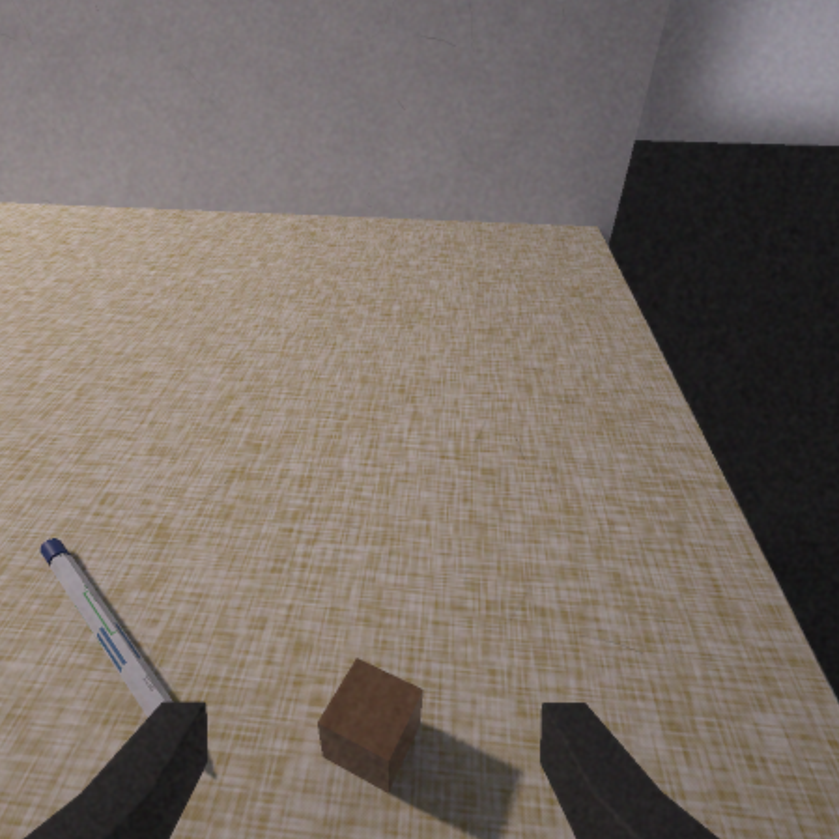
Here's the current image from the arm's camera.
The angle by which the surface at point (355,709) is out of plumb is 90 deg.
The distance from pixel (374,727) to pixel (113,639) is 3.3 inches.
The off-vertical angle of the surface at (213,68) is 0 deg.
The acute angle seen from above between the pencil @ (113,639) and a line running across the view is 44 deg.
